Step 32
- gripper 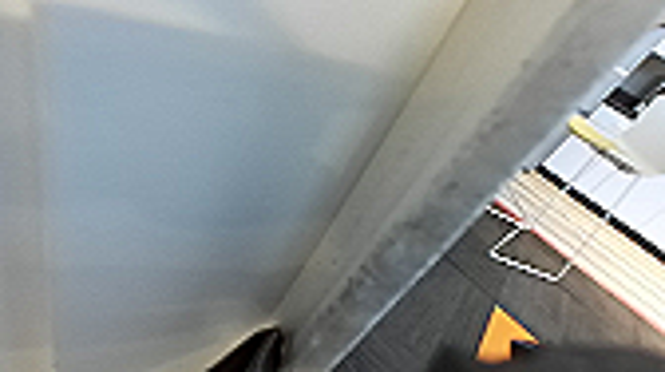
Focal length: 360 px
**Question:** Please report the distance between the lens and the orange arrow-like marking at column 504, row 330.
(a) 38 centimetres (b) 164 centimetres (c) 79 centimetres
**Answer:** b

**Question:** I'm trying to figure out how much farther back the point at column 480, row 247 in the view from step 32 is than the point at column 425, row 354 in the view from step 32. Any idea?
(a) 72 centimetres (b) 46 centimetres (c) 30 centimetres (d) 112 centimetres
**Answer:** a

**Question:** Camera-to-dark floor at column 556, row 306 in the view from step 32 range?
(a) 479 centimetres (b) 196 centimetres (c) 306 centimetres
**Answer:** b

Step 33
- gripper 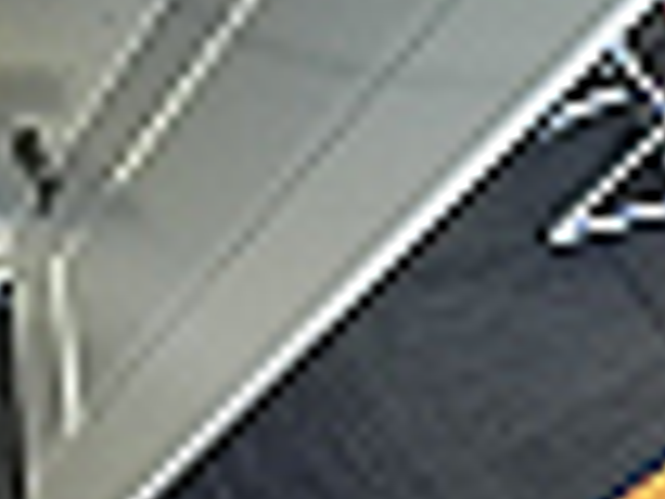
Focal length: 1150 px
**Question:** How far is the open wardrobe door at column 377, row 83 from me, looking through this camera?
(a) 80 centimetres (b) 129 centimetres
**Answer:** a

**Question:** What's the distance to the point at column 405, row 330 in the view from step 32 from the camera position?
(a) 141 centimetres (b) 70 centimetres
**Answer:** a

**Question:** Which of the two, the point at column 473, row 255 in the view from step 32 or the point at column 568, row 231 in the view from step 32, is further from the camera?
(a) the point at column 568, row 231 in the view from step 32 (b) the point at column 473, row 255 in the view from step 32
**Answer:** a

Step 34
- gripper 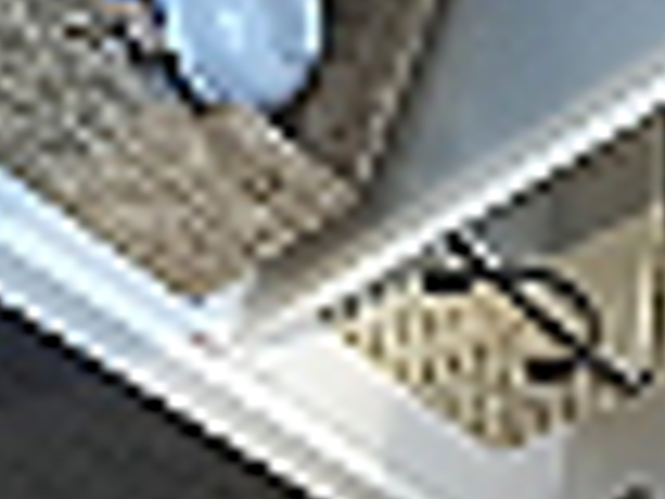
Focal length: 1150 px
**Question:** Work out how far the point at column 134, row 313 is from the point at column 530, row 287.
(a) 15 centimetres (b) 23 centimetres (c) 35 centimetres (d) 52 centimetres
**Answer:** c

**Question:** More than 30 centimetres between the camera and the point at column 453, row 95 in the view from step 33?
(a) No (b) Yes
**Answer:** b

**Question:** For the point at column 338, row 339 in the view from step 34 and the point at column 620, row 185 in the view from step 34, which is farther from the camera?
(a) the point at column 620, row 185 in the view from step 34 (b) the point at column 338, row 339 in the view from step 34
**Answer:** a

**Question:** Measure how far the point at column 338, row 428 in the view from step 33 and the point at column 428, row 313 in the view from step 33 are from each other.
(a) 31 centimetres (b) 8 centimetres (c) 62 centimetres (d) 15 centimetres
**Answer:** a

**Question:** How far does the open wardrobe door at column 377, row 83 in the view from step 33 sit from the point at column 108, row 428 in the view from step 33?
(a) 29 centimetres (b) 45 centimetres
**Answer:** b

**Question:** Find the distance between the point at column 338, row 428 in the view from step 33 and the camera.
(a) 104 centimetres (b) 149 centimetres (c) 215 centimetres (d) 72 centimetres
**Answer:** b

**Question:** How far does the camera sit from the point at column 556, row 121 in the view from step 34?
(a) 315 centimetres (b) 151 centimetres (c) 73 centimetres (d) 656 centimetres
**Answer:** c

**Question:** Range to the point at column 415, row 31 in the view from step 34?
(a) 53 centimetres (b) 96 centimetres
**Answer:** b

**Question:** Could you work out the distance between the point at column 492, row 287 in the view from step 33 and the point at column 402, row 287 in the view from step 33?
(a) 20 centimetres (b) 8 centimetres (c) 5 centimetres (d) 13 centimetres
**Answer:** a

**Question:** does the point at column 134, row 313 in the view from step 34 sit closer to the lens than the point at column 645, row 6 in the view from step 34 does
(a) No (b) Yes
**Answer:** a

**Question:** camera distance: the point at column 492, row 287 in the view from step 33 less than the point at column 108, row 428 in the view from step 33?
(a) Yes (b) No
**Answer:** b

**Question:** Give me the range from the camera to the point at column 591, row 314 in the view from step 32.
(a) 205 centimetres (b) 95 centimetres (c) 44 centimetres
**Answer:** a

